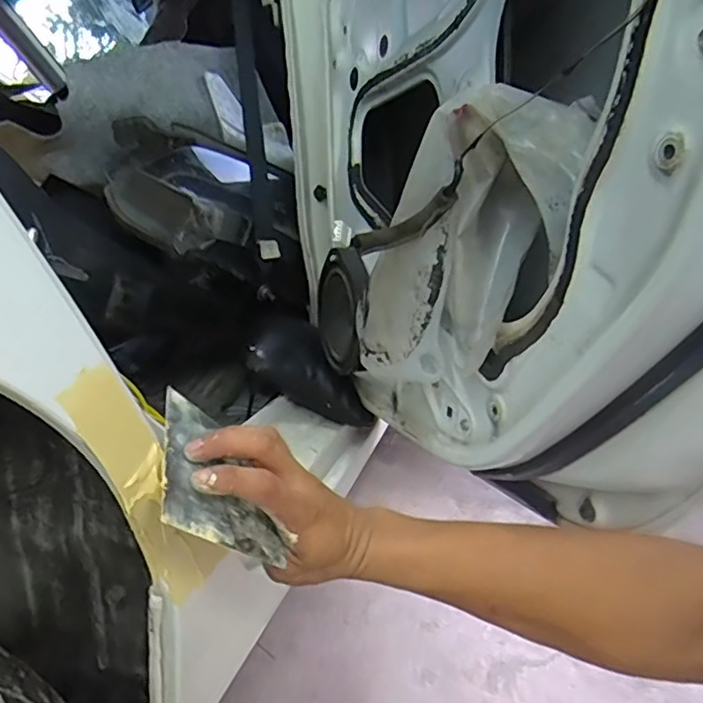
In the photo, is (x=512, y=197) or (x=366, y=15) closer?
(x=512, y=197)

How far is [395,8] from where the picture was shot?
706 millimetres

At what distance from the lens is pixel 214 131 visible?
1.106 meters

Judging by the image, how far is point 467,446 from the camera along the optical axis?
637 mm

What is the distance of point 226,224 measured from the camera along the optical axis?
101.4 cm

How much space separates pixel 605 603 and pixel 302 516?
200 millimetres

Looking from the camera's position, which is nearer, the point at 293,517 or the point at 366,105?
the point at 293,517

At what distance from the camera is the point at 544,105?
512mm

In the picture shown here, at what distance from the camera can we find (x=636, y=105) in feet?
1.213

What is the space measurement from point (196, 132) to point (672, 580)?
0.975 meters

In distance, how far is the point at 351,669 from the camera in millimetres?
911

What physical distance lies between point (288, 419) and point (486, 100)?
0.567 metres

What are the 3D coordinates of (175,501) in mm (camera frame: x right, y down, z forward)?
(-101, 86, 333)

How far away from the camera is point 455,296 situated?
23.04 inches

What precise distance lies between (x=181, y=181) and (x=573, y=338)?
2.273 feet

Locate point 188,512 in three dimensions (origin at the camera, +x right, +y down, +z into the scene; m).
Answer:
(-0.094, 0.093, 0.337)

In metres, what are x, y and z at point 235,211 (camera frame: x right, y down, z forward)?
(-0.203, -0.246, 1.027)

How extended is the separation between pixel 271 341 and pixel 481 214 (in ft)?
1.410

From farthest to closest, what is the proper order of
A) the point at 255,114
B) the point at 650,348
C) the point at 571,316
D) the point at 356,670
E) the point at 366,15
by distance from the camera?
the point at 255,114 > the point at 356,670 > the point at 366,15 > the point at 571,316 > the point at 650,348

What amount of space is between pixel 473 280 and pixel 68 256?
0.523 meters

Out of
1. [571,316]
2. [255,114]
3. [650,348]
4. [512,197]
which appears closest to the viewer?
[650,348]

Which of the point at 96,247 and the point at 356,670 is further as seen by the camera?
the point at 356,670

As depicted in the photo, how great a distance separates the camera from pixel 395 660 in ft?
3.042
